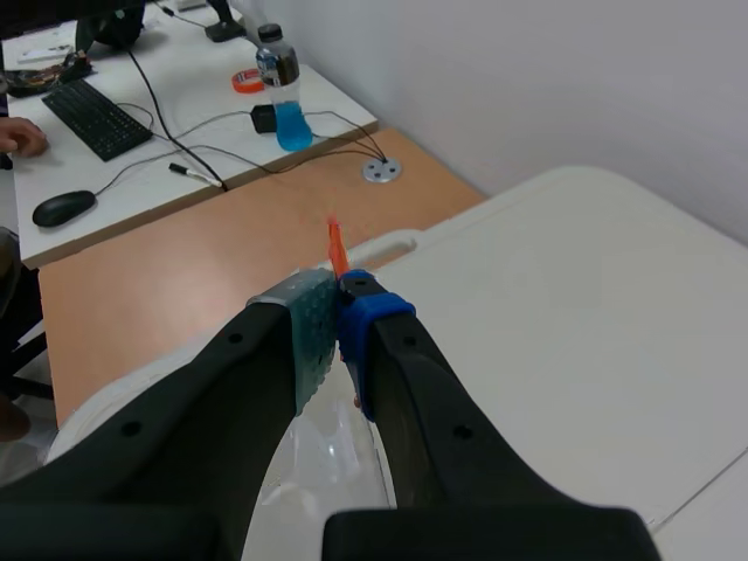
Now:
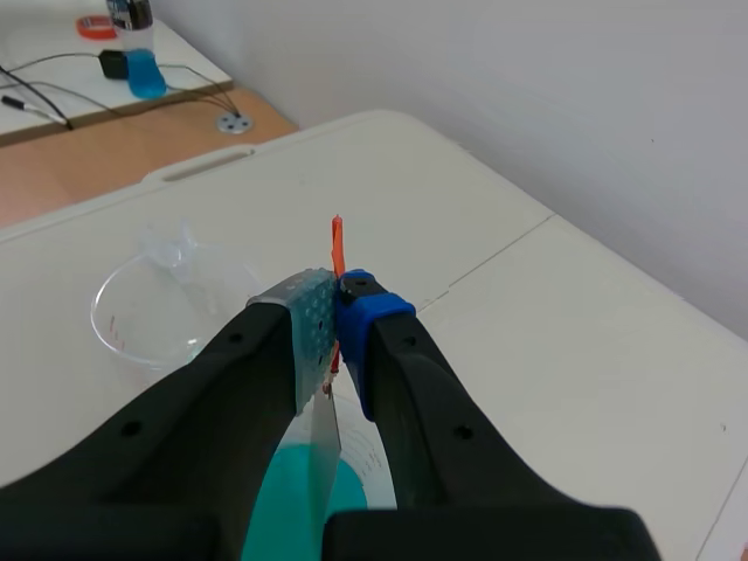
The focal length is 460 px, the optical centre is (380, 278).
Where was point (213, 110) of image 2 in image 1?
[359, 158]
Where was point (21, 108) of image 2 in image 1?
[184, 173]
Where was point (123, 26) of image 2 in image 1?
[272, 83]
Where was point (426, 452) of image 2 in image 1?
on the gripper
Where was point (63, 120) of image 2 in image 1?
[219, 183]
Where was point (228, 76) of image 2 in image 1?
[373, 116]
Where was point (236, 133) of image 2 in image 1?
[383, 182]
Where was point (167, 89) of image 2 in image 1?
[313, 138]
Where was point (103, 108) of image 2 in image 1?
[254, 165]
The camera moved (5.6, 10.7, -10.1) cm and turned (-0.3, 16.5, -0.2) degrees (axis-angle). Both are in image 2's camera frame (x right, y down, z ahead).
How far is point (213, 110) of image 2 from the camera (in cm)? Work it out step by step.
In image 1: (359, 158)
Lens distortion: small
Without the rotation = (359, 158) rotated by (0.3, -16.5, 0.2) degrees = (221, 148)
Parallax in y = 148 - 110 = 38 px
Pixels from centre = 148 - 278 = -130 px
Depth = (focal length * move down - pixels from centre * move ahead) / parallax = (460 * 10.7 - (-130) * (-10.1)) / 38 = (4922 - 1313) / 38 = 3609 / 38 = 95.0 cm
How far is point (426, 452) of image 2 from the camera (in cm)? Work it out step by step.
In image 1: it moves with the camera, so can't triangulate
Depth ≈ 6.4 cm
